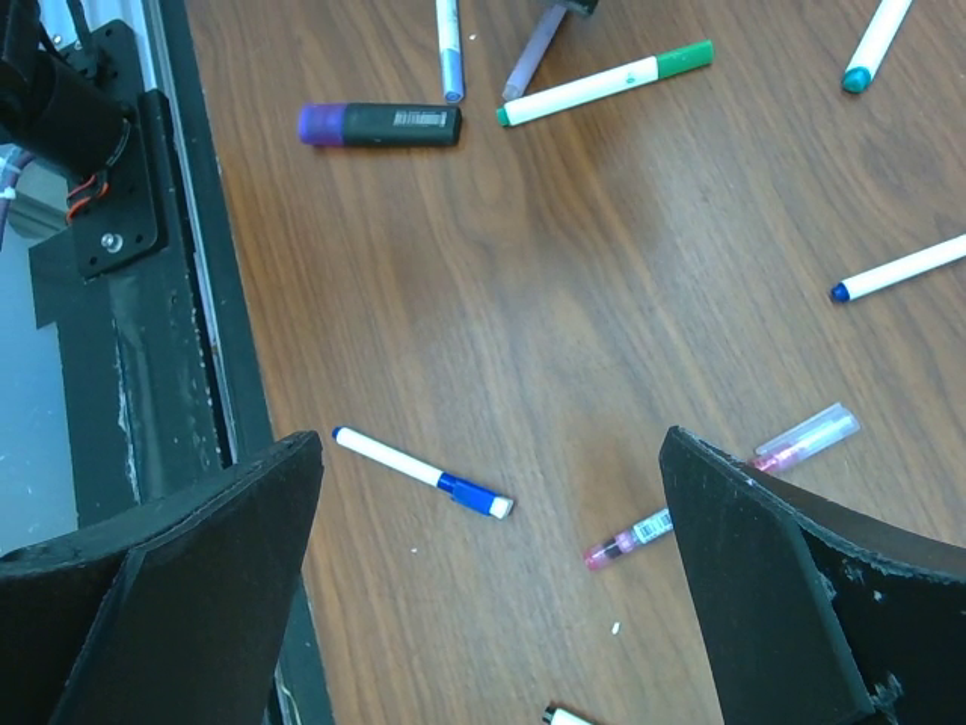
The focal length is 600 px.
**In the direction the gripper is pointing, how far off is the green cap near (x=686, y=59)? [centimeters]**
25.5 cm

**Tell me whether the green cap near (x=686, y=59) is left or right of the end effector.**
Right

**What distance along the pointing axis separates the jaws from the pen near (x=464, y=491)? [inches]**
2.7 in

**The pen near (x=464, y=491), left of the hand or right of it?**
Left

